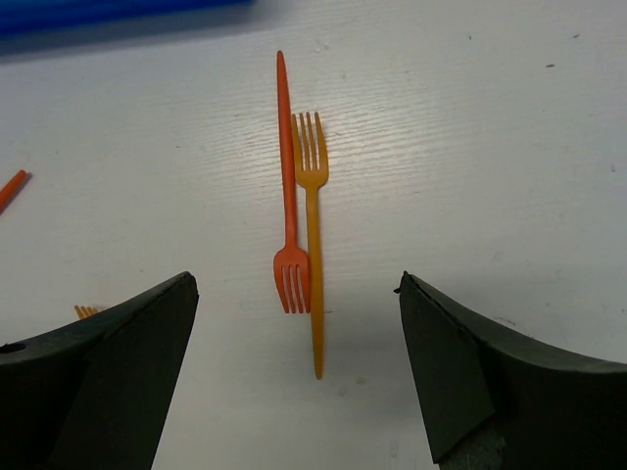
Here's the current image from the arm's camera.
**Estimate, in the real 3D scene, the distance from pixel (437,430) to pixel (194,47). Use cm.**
Around 27.3 cm

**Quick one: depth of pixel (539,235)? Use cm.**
Around 24.0 cm

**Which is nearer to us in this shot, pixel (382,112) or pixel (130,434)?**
Pixel (130,434)

